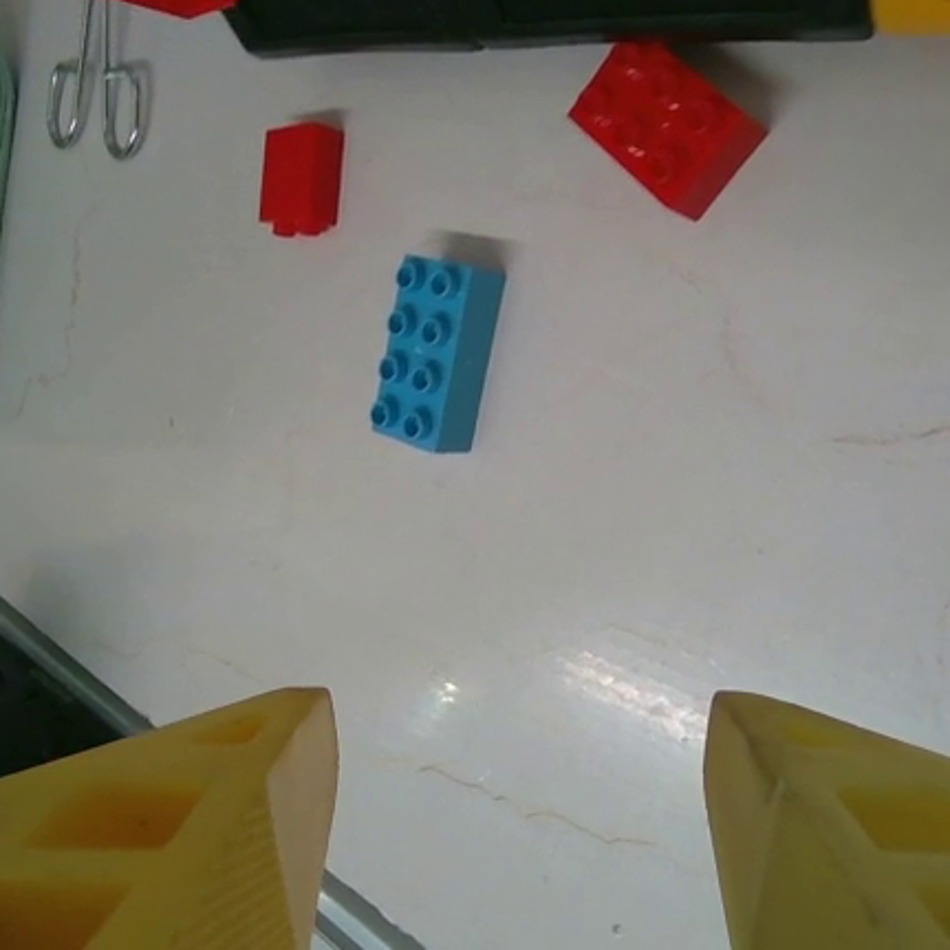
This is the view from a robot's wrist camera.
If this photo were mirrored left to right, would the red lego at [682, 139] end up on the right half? no
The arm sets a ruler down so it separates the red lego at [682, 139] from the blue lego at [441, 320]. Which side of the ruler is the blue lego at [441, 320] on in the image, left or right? left
